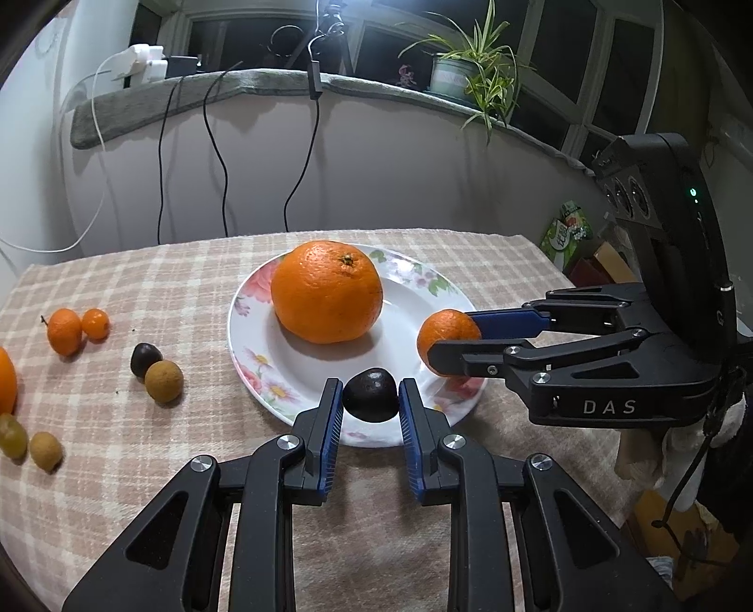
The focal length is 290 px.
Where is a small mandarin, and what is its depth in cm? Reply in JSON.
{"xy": [445, 332], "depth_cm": 15.2}
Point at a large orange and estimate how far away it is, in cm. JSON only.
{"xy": [327, 292], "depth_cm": 16.3}
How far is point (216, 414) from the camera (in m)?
0.15
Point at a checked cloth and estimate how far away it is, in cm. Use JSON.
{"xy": [188, 292], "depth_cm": 21.4}
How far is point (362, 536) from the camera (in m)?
0.11
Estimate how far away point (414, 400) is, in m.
0.10
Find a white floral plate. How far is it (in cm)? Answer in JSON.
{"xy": [410, 301], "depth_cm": 23.7}
